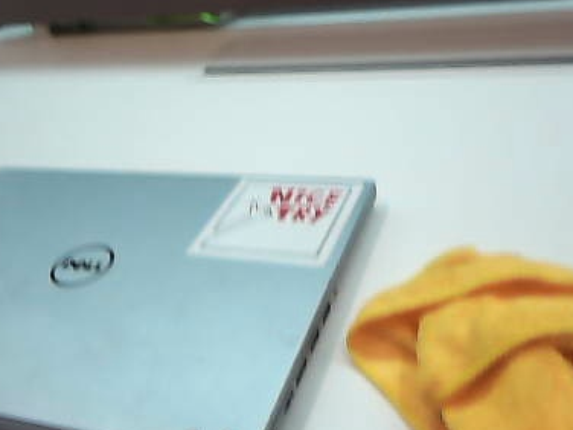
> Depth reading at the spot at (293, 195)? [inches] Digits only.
18.2
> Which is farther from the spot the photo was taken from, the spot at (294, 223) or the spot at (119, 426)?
spot at (294, 223)
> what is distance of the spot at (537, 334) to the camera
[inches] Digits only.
11.7
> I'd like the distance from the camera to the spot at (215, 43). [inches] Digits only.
31.9
